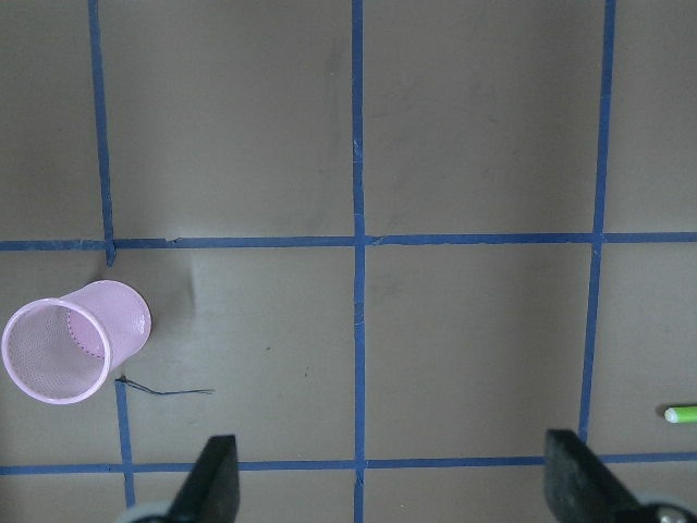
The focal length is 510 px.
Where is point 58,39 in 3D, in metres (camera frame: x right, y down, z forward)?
(-0.272, -0.207, 0.469)

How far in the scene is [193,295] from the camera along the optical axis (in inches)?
20.08

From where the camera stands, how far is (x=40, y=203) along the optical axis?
493 mm

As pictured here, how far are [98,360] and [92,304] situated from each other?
4.06 inches

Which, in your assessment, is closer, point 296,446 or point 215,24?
point 215,24

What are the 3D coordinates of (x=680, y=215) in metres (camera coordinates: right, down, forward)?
(0.330, -0.046, 0.505)

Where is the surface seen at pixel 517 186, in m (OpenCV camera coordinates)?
(0.164, -0.073, 0.499)

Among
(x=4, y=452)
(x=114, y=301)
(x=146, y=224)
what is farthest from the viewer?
(x=4, y=452)

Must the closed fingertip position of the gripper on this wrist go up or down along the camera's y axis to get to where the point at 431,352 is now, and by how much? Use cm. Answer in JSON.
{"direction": "down", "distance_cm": 3.6}

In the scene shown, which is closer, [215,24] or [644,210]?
[215,24]

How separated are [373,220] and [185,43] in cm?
24.2

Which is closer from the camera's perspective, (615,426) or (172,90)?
(172,90)

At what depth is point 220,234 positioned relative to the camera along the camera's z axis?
0.50 metres

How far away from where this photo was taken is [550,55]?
479mm

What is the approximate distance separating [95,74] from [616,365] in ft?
1.95

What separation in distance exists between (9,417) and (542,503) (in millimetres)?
578

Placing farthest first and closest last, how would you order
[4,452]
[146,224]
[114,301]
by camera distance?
[4,452] > [146,224] > [114,301]

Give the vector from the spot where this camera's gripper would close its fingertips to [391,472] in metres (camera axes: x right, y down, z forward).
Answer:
(0.032, 0.169, 0.384)

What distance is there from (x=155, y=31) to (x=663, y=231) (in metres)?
0.53

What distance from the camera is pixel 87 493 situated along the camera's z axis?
21.33 inches

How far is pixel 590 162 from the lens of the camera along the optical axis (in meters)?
0.50

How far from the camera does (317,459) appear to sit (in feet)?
1.77

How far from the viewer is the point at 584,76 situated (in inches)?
19.01

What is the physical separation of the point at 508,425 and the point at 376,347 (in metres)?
0.17

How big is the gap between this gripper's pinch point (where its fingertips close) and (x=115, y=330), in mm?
350

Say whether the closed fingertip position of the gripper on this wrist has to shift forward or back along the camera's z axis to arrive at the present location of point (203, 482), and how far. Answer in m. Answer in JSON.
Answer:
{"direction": "back", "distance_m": 0.041}

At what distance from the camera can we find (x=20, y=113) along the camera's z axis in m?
0.48
